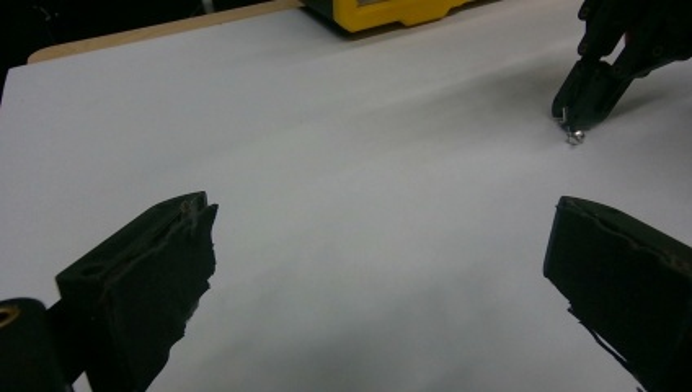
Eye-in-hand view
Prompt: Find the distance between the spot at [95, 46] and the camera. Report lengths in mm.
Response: Around 390 millimetres

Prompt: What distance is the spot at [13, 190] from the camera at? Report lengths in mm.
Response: Around 226 millimetres

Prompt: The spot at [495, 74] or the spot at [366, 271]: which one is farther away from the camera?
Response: The spot at [495, 74]

